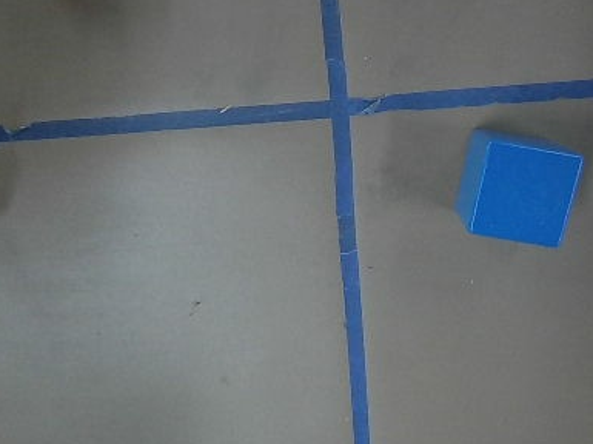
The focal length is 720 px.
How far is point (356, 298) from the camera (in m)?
0.427
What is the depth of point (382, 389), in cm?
44.3
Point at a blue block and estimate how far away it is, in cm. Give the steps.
Location: (516, 193)
Edge pixels: (507, 237), (529, 139)
Span in the image = √((529 - 507)² + (237 - 139)²) = 100 px
Actual span ≈ 5.0 cm
Depth = focal length · actual span / span in the image = 720 · 5.0 / 100 = 36.0 cm
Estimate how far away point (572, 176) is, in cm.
35.6
